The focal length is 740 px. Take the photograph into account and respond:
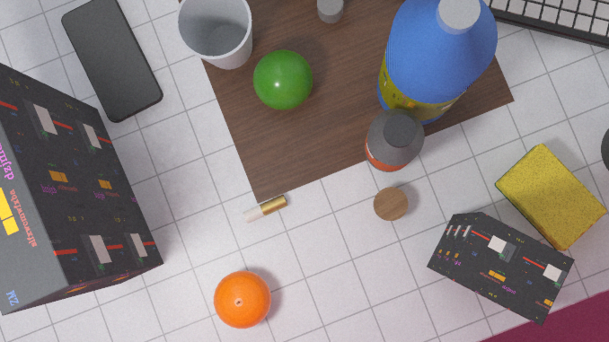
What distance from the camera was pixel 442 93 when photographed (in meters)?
0.636

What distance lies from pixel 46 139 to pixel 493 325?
0.509 metres

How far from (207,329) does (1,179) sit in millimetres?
351

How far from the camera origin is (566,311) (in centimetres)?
146.6

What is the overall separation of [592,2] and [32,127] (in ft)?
1.982

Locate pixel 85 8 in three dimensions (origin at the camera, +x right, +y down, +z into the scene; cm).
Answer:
(-25.3, -18.8, 86.4)

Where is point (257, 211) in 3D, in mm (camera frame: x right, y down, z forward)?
(-53, 45, 832)

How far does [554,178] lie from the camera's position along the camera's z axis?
2.642ft

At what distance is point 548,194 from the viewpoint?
804 mm

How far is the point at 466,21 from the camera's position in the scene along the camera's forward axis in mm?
535

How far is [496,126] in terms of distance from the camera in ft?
2.757

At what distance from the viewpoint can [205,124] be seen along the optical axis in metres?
0.856

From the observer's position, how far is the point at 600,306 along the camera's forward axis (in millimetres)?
1401
